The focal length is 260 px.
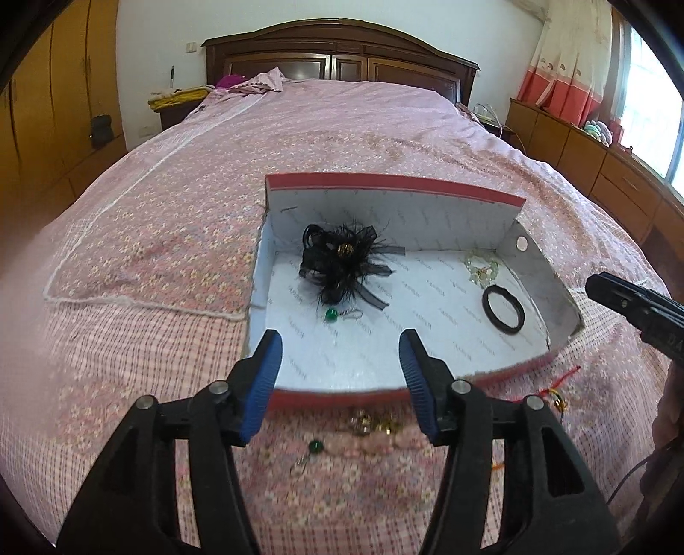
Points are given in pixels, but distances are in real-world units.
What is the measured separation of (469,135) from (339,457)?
1055mm

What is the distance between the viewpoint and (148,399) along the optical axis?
2.44 inches

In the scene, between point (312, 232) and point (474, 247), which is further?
point (474, 247)

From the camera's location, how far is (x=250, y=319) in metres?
0.15

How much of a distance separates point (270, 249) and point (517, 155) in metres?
1.00

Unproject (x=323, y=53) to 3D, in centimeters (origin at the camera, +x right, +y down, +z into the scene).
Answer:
(-9.8, -151.8, 135.0)

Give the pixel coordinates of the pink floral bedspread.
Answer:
(213, 213)

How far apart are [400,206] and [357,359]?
0.14 meters

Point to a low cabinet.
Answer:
(599, 162)

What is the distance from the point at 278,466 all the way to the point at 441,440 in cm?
11.6

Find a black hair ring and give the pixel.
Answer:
(502,312)

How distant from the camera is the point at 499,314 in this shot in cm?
22.0

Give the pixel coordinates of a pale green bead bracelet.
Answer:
(482,266)

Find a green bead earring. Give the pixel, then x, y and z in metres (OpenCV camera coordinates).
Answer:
(331, 315), at (-0.005, 0.035, 0.209)

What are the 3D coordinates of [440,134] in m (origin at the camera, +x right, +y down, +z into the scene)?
(0.334, -0.446, 0.720)

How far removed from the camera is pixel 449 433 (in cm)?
6.1

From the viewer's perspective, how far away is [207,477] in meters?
0.04

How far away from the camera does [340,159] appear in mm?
455

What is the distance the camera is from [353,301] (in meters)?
0.22

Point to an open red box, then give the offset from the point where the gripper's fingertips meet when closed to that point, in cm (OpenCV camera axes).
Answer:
(397, 182), offset (5.3, -11.5, 8.8)

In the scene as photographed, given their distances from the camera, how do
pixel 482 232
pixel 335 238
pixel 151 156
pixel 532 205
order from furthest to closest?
pixel 151 156 > pixel 532 205 > pixel 482 232 > pixel 335 238

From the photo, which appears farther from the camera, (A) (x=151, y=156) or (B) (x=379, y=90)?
(B) (x=379, y=90)

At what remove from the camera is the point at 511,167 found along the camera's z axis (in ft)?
1.77
